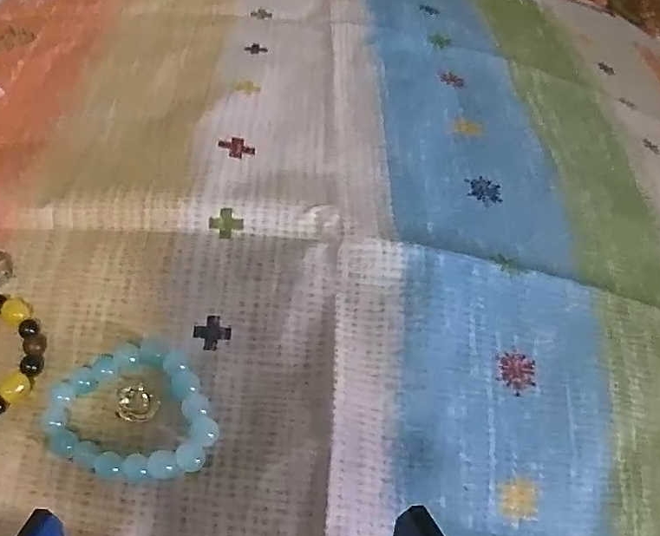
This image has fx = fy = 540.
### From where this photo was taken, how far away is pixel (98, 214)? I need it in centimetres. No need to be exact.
25

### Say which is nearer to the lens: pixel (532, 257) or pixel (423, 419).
pixel (423, 419)

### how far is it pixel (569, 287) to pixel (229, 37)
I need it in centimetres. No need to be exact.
28

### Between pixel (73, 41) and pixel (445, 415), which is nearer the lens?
pixel (445, 415)

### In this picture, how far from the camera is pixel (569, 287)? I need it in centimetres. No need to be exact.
27

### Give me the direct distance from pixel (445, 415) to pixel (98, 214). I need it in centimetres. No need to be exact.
19

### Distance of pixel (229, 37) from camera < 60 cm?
Yes

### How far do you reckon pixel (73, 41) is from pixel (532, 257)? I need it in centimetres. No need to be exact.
34

